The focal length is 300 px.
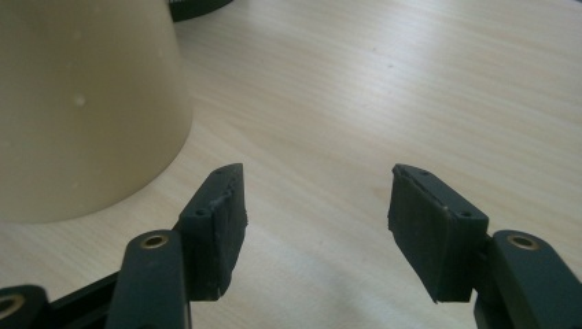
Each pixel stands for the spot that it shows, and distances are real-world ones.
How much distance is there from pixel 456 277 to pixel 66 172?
151 millimetres

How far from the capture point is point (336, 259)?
0.148 meters

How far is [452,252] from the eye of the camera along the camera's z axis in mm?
70

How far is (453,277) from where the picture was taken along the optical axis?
72 mm

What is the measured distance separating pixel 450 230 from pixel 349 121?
142 mm

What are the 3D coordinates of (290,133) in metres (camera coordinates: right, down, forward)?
(0.000, -0.020, 0.195)

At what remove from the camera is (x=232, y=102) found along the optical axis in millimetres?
210

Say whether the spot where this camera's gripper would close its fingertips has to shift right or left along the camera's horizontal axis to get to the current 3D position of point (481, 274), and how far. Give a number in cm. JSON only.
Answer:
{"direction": "right", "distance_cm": 3.5}

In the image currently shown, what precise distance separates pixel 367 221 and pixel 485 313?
97 millimetres

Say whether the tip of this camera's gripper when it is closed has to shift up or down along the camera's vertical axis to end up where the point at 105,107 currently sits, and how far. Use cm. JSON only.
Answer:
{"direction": "up", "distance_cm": 3.0}

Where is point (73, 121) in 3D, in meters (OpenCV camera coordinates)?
(-0.087, -0.017, 0.118)

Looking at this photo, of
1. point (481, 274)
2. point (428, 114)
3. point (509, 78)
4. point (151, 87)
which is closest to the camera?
point (481, 274)

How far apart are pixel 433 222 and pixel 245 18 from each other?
261 millimetres

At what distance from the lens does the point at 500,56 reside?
0.253m

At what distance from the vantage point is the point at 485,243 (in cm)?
6.8

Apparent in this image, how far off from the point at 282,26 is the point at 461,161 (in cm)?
18.7

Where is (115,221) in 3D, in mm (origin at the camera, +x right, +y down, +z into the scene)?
(-92, 30, 156)

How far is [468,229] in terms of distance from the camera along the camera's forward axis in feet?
0.223

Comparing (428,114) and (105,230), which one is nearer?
(105,230)

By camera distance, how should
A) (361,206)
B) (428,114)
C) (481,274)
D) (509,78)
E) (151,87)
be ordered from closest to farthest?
(481,274), (151,87), (361,206), (428,114), (509,78)

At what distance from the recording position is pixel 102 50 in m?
0.113

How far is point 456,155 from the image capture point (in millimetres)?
190

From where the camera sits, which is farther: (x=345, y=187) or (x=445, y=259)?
(x=345, y=187)

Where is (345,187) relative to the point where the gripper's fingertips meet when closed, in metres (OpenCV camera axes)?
(0.023, 0.007, 0.061)

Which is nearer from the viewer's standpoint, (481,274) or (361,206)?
(481,274)

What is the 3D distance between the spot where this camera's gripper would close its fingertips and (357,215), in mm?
61

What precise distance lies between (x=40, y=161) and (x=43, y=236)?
54mm
